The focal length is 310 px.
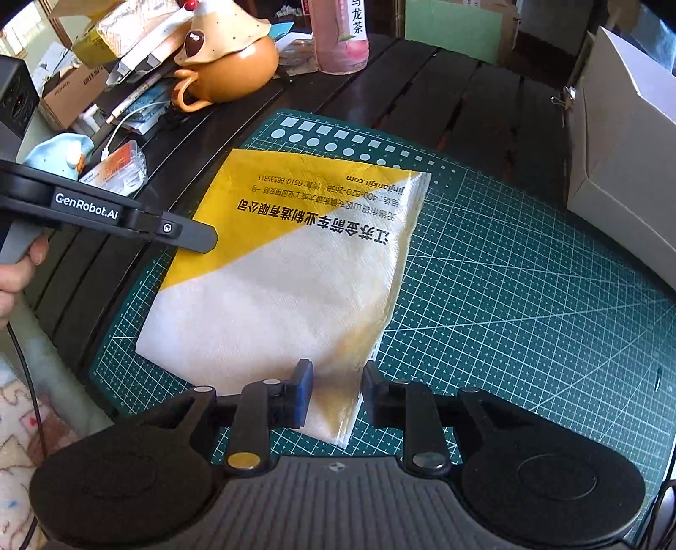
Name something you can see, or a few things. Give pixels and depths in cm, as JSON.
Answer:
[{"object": "glossy orange teapot", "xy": [228, 67], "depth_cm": 23.6}, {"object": "dark slatted table", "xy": [423, 85], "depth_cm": 27.5}, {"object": "green gridded cutting mat", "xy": [528, 295], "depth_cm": 17.8}, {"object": "pink bottle", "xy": [342, 38], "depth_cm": 24.4}, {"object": "shopping bag", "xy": [275, 270], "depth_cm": 18.5}]

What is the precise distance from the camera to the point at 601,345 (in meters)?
0.16

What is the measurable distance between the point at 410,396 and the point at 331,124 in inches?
9.83

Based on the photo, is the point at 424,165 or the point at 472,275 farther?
the point at 424,165

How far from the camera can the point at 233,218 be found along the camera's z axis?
20.3 centimetres

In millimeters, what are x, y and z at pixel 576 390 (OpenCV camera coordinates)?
(151, 61, 150)

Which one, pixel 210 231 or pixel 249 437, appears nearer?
pixel 249 437

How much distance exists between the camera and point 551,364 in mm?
159

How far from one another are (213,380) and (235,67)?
0.29m

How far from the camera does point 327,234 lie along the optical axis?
0.19 m

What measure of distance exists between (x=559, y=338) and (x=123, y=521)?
8.76 inches

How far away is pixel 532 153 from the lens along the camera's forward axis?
0.23 metres

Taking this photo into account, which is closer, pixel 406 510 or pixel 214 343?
pixel 406 510

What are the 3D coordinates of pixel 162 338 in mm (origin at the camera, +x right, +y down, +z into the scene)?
(-119, 29, 187)

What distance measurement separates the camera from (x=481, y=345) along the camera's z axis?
171mm

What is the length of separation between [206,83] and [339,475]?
0.34 metres

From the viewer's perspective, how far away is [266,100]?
28.3 cm

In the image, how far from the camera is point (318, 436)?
154 mm
